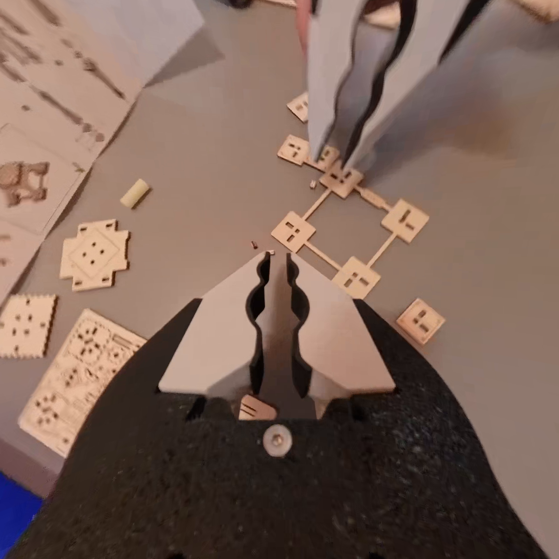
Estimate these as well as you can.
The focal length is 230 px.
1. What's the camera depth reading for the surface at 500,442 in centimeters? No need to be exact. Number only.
14
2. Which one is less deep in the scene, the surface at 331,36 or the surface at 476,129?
surface at 331,36
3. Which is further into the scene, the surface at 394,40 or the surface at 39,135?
surface at 394,40
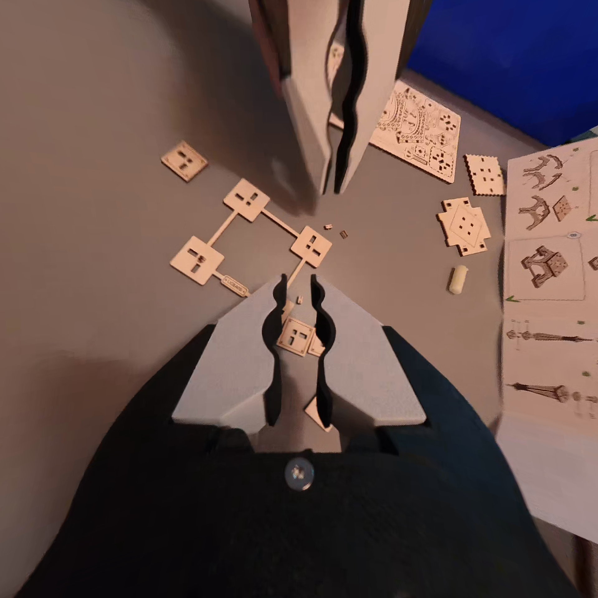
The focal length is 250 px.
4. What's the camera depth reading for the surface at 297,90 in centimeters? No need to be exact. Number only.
13
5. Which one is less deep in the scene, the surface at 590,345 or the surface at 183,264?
surface at 183,264
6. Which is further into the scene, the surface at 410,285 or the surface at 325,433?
surface at 410,285
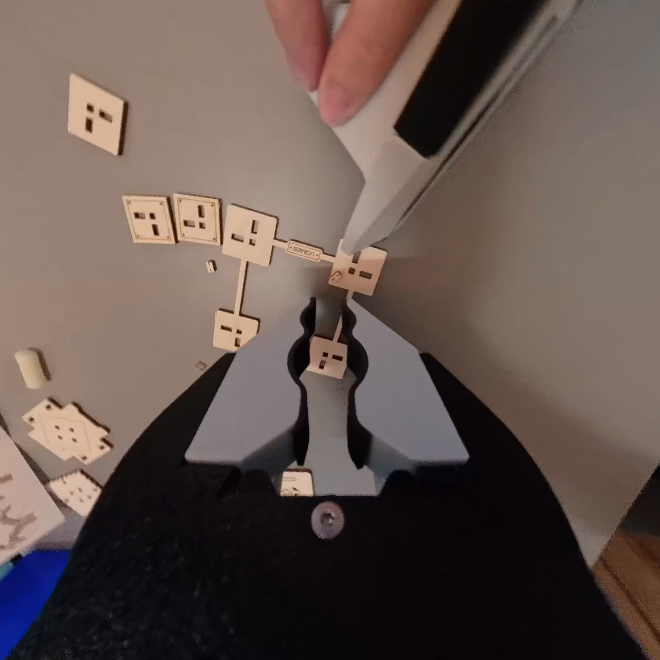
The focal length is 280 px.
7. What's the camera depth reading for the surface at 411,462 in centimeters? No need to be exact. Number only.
6
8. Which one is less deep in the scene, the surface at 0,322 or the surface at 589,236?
surface at 589,236
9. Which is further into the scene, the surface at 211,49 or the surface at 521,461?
surface at 211,49
